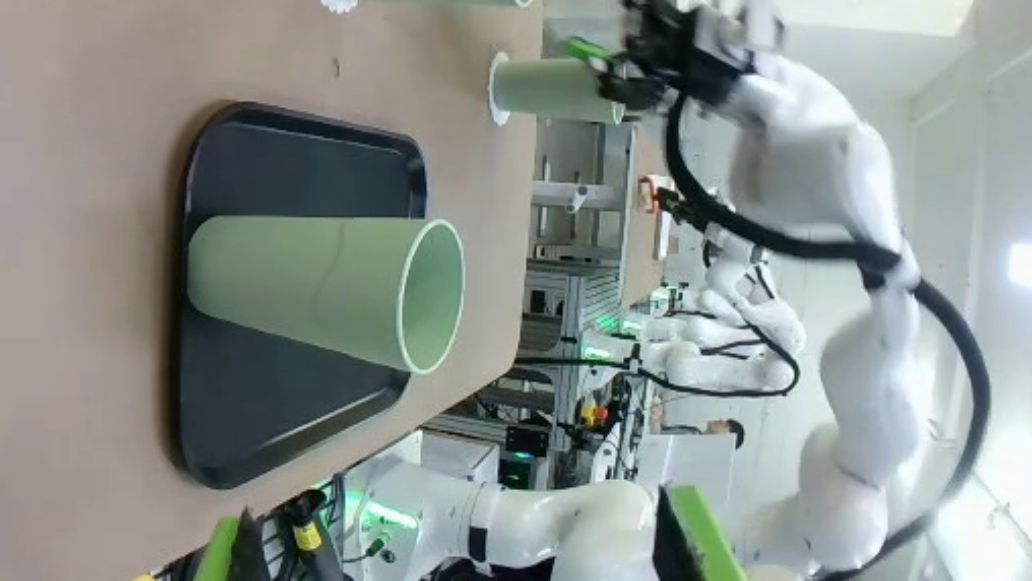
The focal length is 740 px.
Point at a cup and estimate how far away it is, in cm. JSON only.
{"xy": [366, 289], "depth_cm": 37.3}
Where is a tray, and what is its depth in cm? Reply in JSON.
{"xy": [256, 397], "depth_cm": 52.2}
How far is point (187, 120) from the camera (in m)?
0.429
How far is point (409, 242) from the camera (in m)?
0.376
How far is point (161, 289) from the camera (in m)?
0.423
